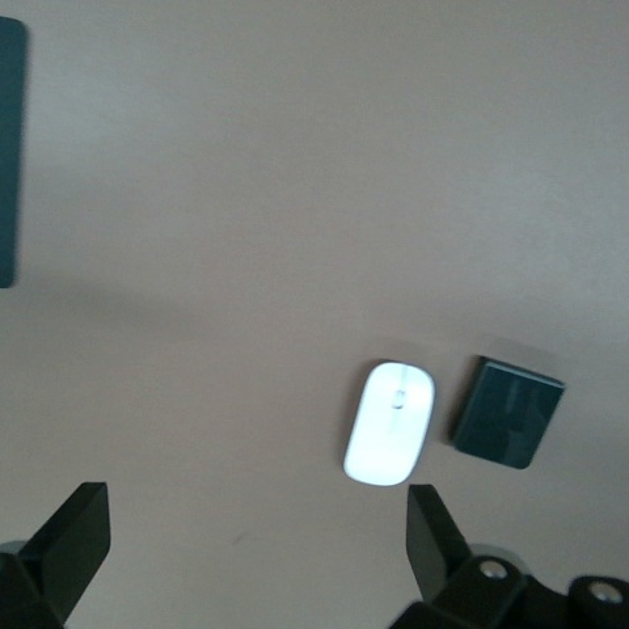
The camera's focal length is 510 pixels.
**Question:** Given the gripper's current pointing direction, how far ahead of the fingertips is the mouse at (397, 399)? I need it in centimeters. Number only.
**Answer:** 24.7

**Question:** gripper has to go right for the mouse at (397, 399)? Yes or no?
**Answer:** yes

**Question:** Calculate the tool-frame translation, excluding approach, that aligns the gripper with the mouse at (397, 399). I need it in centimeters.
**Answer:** right by 9.7 and down by 2.3

